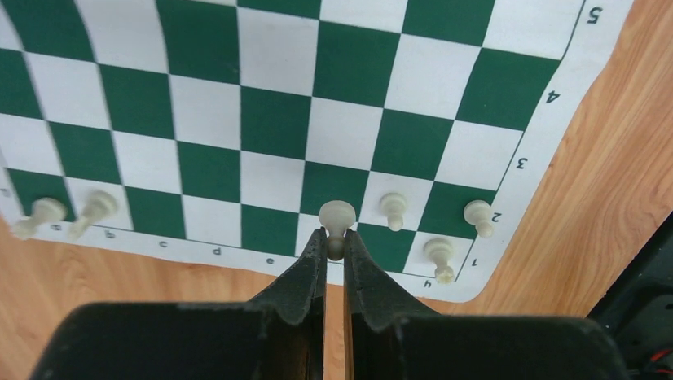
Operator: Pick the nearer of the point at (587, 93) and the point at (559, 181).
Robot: The point at (587, 93), I think.
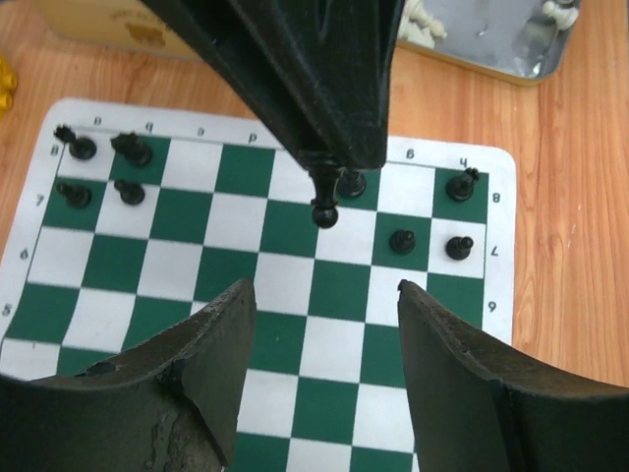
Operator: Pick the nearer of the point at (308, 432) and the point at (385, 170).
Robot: The point at (308, 432), I think.
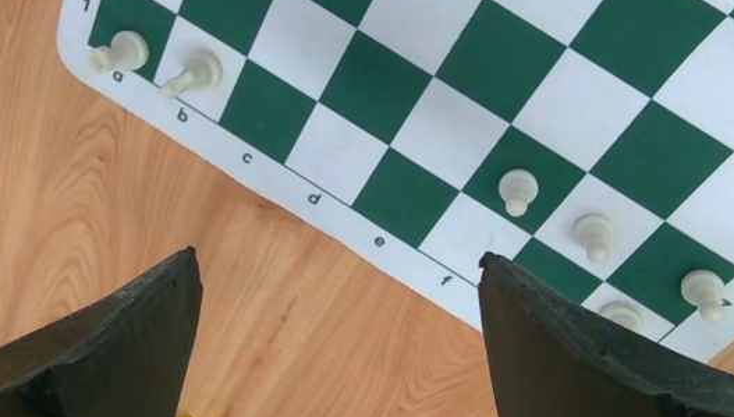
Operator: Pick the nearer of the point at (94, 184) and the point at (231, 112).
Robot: The point at (231, 112), I think.
